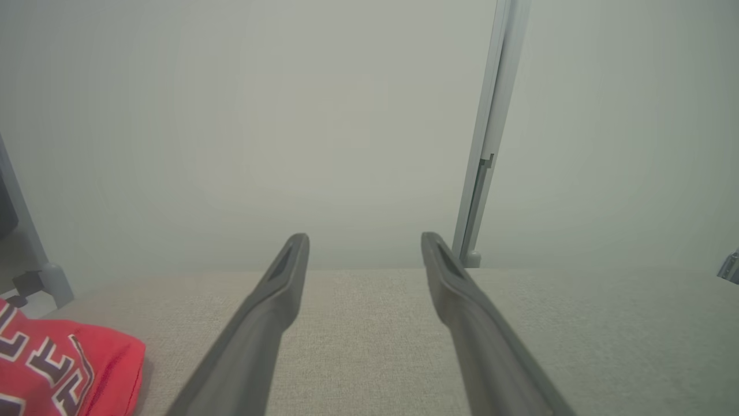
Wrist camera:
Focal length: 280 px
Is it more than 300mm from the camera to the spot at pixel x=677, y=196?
Yes.
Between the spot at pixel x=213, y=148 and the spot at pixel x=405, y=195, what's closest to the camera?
The spot at pixel x=213, y=148.
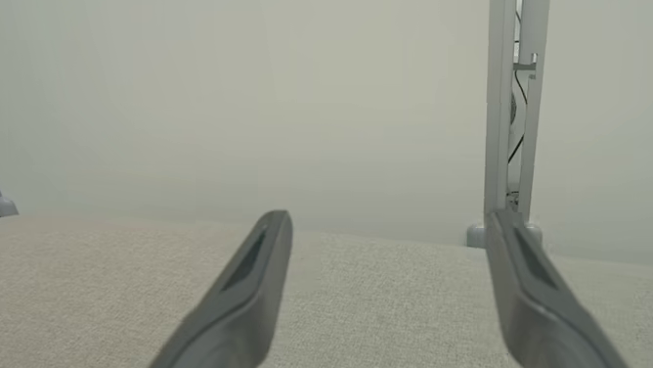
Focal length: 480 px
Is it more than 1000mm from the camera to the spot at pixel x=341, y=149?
No.
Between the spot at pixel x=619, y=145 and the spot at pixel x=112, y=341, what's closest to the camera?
The spot at pixel x=112, y=341.
